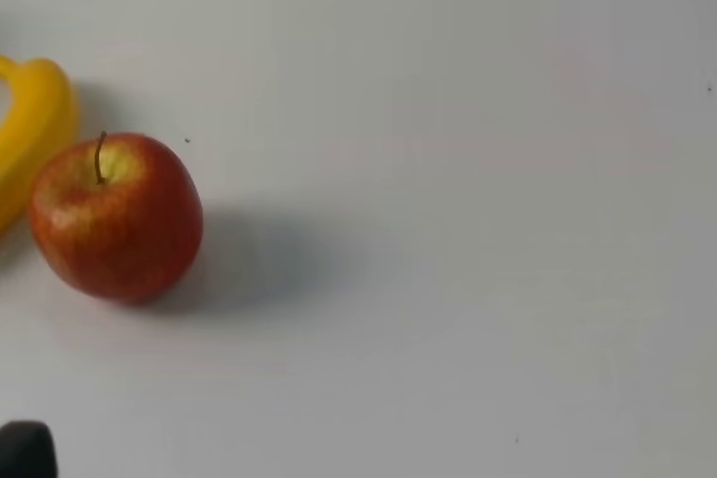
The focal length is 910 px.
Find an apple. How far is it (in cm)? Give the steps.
Position in the image: (114, 205)
Edges: (80, 142), (156, 294)
Size in the image = sqrt((156 - 80)**2 + (294 - 142)**2) = 170 px
Real size ~ 8.2 cm
Distance from the camera = focal length * real size / size in the image = 910 * 8.2 / 170 = 43.9 cm
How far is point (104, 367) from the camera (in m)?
0.44
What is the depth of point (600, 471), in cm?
40.2
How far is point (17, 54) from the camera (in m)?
0.60
